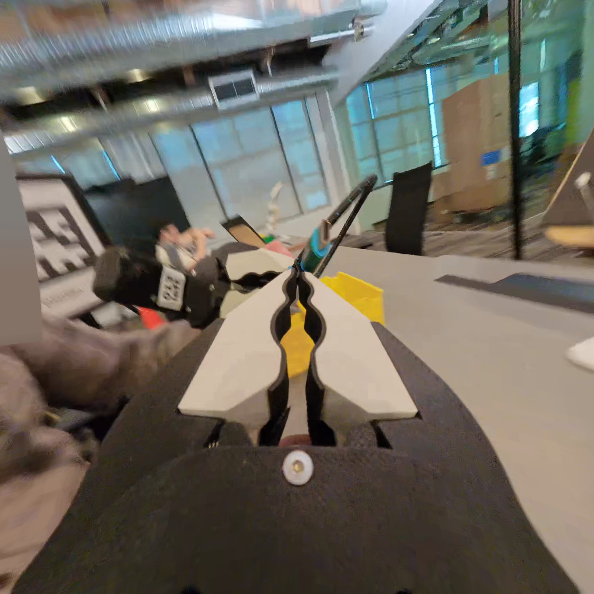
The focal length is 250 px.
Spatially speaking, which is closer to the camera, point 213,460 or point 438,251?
point 213,460

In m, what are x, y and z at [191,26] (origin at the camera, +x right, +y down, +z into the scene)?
(-1.017, -2.593, 2.392)

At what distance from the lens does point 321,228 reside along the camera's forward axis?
0.427 ft

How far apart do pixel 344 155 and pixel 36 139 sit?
466.4cm

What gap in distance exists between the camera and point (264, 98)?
4003 mm

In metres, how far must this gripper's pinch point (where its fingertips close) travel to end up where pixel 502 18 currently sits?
3.853

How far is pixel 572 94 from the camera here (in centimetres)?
335.1

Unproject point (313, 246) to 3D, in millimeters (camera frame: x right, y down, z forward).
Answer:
(9, -28, 136)

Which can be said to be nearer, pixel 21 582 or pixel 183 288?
pixel 21 582

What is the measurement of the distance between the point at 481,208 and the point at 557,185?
91.3 centimetres

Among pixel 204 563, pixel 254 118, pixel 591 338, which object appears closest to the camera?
pixel 204 563

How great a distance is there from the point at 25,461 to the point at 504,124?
4.397 metres

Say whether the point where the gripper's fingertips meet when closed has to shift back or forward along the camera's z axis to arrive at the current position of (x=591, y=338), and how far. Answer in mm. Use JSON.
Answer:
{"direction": "forward", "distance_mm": 197}

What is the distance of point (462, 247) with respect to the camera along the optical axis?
2771mm

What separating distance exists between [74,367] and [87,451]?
0.118 metres

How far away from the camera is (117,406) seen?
387 mm

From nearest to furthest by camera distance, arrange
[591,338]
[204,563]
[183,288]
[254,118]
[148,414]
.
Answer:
[204,563]
[148,414]
[183,288]
[591,338]
[254,118]

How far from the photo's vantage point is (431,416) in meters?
0.063

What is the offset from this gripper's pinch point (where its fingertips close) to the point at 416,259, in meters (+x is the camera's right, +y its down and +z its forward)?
(0.429, -0.120, 0.744)

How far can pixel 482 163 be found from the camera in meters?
3.061

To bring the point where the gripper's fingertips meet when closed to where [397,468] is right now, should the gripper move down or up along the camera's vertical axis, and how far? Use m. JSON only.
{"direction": "down", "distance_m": 0.049}

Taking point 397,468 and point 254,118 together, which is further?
point 254,118

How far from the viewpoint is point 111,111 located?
345.8 centimetres

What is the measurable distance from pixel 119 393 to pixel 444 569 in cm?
45.5

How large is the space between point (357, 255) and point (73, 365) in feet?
3.589

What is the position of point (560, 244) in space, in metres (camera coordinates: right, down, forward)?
(2.253, -0.448, 2.129)

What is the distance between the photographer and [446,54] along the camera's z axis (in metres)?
4.425
